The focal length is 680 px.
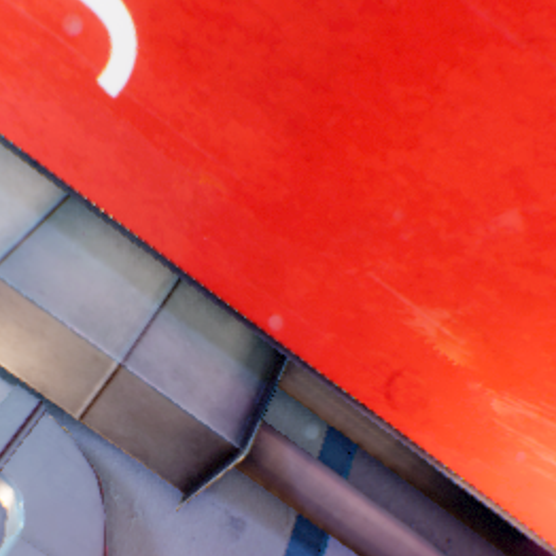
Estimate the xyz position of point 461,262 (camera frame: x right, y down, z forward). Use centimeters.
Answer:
(46, -2, 193)

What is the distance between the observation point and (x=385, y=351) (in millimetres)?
2141

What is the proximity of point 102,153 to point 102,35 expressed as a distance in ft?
1.06

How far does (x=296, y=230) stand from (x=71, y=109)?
2.38 ft

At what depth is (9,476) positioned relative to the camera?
195cm

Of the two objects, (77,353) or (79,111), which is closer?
(79,111)

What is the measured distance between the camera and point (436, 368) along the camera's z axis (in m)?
2.12

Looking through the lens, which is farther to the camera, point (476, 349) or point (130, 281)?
point (130, 281)

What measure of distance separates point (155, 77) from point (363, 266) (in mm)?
755

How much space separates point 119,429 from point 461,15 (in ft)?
5.09

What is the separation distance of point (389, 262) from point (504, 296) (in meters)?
0.31

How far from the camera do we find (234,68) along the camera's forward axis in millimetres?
1812

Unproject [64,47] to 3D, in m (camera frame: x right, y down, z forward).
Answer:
(-0.58, -0.60, 1.89)

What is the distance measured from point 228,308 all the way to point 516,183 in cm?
91

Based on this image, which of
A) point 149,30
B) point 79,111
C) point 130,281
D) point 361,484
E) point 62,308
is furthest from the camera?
point 361,484

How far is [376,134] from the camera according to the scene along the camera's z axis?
1811 mm

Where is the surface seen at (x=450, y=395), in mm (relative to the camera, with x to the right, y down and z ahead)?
(514, 374, 2162)

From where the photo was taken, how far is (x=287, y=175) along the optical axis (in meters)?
1.92

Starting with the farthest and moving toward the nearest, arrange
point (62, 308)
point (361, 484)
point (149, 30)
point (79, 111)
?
point (361, 484), point (62, 308), point (79, 111), point (149, 30)

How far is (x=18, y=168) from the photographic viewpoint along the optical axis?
2402mm

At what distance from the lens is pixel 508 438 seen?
7.19 feet

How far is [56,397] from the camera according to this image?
2.31 meters

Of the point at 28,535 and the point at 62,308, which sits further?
the point at 62,308
